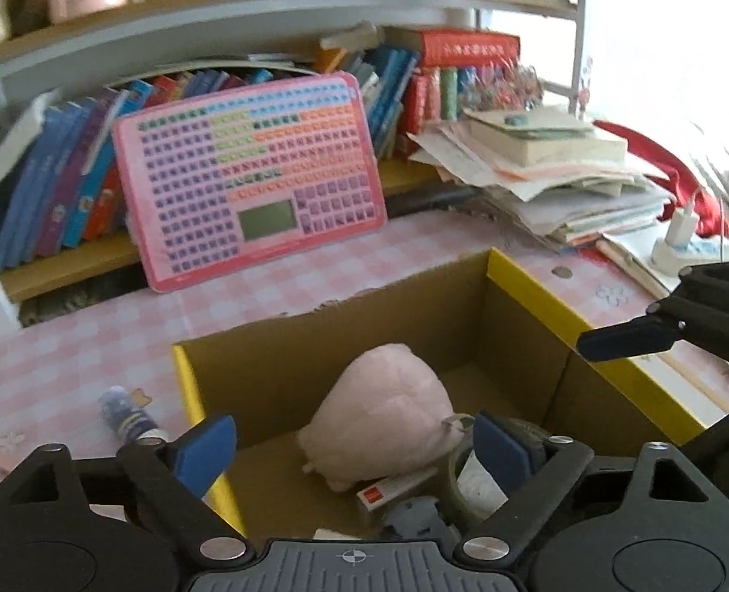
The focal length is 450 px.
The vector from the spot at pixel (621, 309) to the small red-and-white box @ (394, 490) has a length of 13.9 inches.
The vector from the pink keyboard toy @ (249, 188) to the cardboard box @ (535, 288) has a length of 14.1 inches.
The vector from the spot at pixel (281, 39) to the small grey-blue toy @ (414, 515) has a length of 27.1 inches.
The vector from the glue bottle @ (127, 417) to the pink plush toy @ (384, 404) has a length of 8.3 inches.
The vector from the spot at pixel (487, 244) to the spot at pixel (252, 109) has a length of 13.5 inches.
